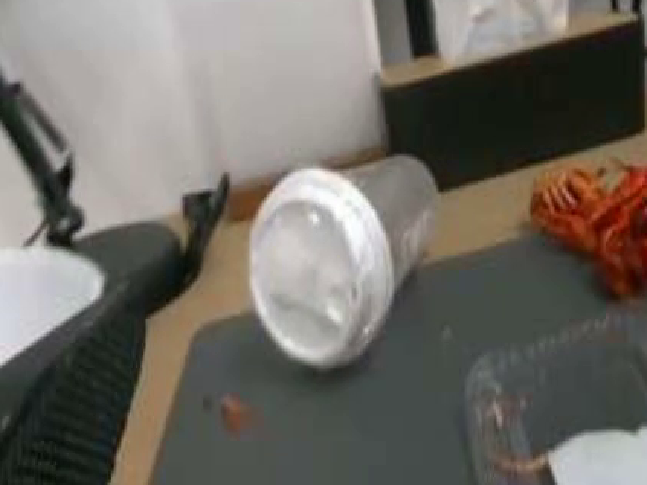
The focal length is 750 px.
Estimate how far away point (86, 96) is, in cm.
72.5
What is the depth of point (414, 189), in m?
0.499
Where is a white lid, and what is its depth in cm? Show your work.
Pixel: (322, 282)
Endpoints: (251, 267), (392, 267)
Apparent size = 392 - 251 = 141 px
True size ≈ 8.1 cm
Depth = focal length × true size / apparent size = 750 × 8.1 / 141 = 43.1 cm
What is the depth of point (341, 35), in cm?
67.9
